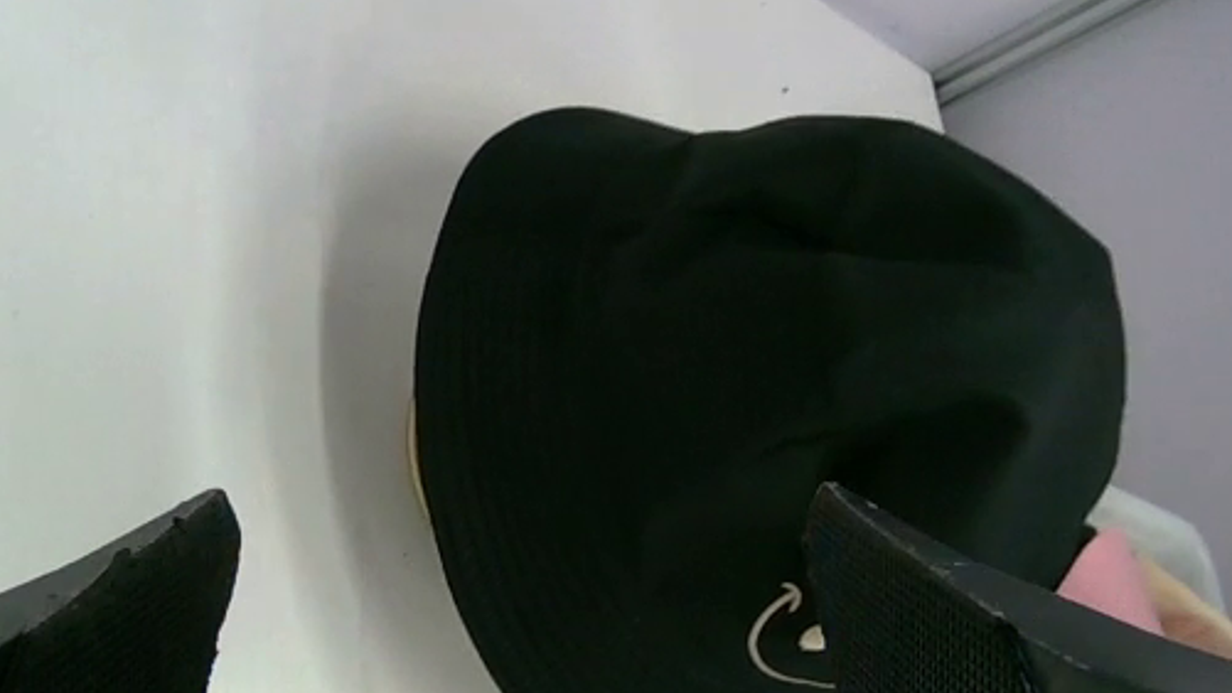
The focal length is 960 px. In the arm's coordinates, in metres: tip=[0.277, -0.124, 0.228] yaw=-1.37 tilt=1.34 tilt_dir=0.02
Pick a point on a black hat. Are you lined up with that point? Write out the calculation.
Black hat: pixel (768, 389)
Spot straight below the gripper: (108, 654)
Gap right in the picture ≈ 0.119 m
Gap up in the picture ≈ 0.065 m
Picture right, in the arm's axes = (cos(yaw), sin(yaw)) = (cos(-1.37), sin(-1.37)) = (0.199, -0.980)
Picture up, in the arm's axes = (-sin(yaw), cos(yaw)) = (0.980, 0.199)
Move = gap right × picture right + gap up × picture up = 0.119 × (0.199, -0.980) + 0.065 × (0.980, 0.199) = (0.087, -0.104) m
Target = tip + move = (0.277, -0.124) + (0.087, -0.104) = (0.364, -0.228) m
Distance to move = √(0.087² + (-0.104)²) = 0.136 m
Lined up (within 0.02 m)? 0.136 ≥ 0.02, so no
